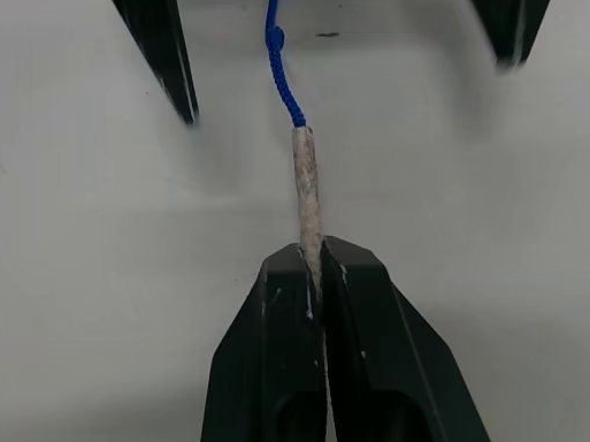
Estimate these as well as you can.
Find the real distance, not the image one, between the point at column 309, row 31 and the point at column 194, row 152. Answer in centimeters. Number only. 4.8
Find the real distance, not the image one, between the point at column 73, row 198 and the point at column 415, row 157. Answer in centimeters. Number only. 8.8
Find the real distance, not the image one, between the point at column 464, row 167 and the point at column 114, row 200. Answer in centimeters. Number only. 8.9
